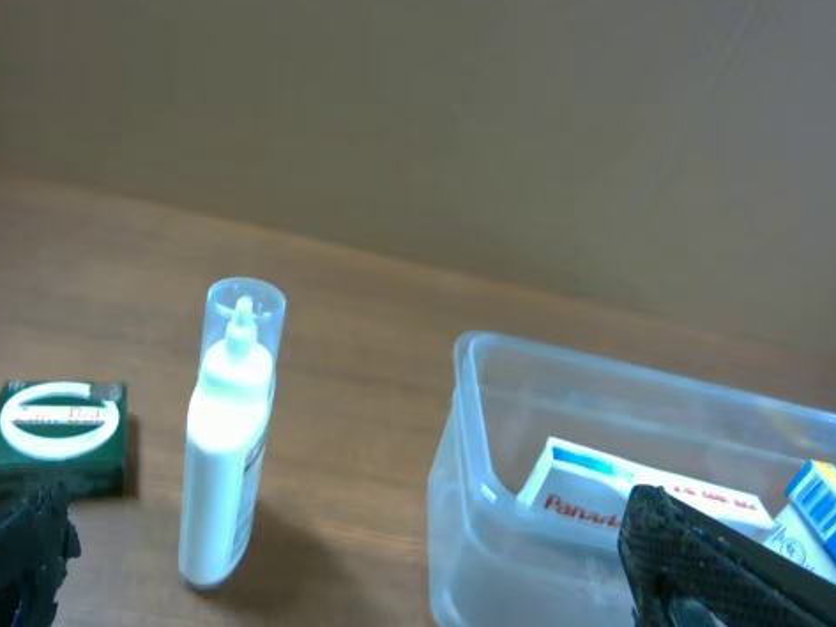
Which is the closer one to the gripper tips, the container at (714, 433) or the dark green box at (55, 440)? Return JSON.
Answer:
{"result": "dark green box"}
The distance from the gripper fingertips to the bottle at (232, 398) is what? Give it in mm. Return JSON.
Answer:
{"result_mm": 124}
